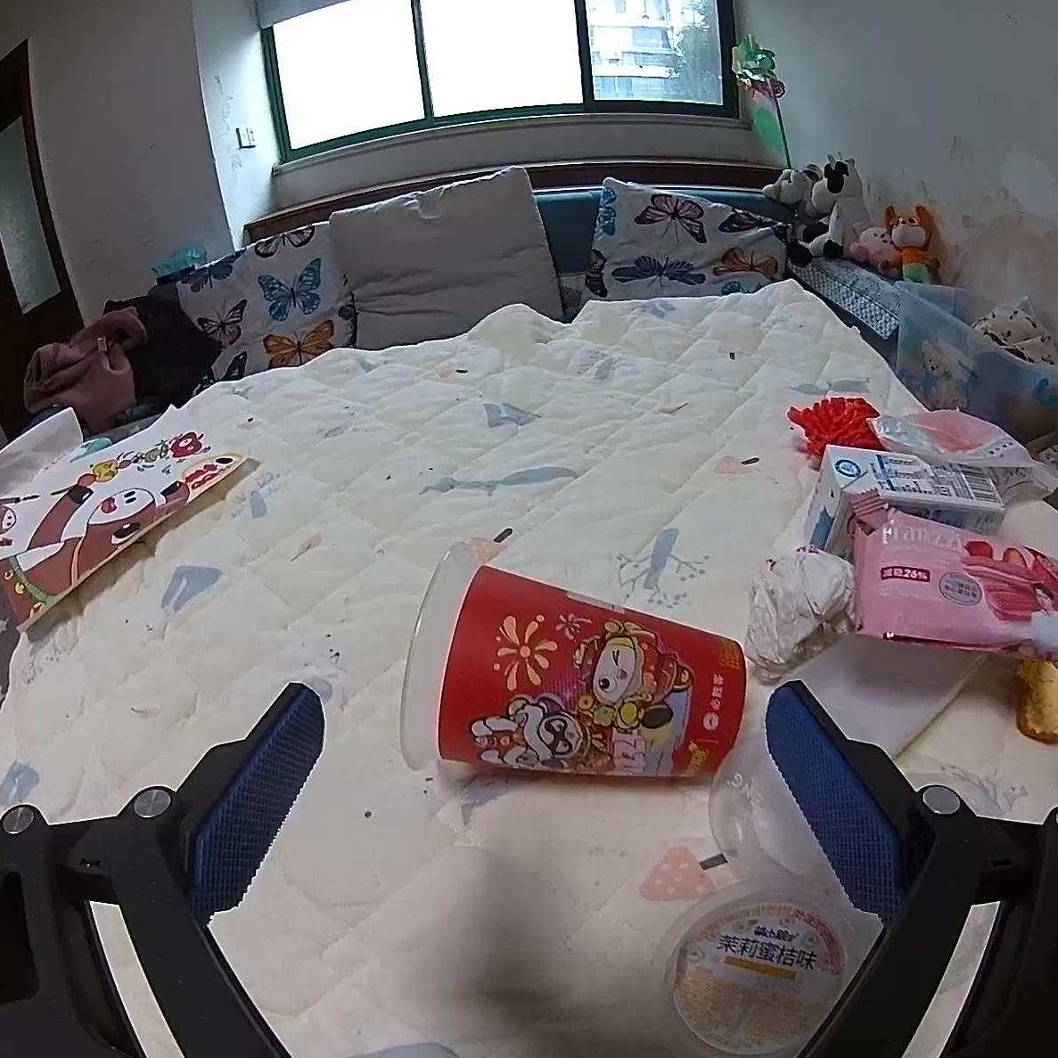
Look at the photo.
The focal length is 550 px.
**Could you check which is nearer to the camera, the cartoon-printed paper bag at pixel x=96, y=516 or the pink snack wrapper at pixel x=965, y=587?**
The pink snack wrapper is closer to the camera.

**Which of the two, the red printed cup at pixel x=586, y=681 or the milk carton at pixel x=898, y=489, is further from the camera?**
My answer is the milk carton.

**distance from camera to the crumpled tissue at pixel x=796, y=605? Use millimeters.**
I'd say 205 mm.

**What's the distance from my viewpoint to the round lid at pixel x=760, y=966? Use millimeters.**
It's 128 mm away.

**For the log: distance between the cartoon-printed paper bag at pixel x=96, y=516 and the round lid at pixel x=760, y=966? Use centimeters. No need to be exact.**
About 54 cm.

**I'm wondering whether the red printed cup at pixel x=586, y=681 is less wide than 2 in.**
no

